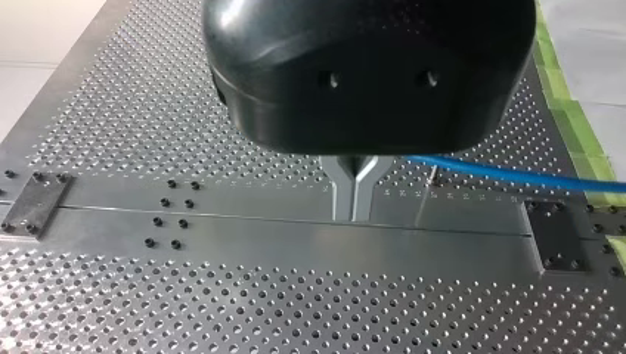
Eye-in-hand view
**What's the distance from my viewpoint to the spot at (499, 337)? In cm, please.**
45.5 centimetres.

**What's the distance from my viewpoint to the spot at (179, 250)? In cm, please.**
51.5 centimetres.

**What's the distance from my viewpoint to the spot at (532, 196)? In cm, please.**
57.6 centimetres.

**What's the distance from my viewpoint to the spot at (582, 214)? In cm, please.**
55.9 centimetres.

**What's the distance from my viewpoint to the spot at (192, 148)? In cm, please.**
62.2 centimetres.

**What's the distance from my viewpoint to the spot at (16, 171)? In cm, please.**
58.6 centimetres.

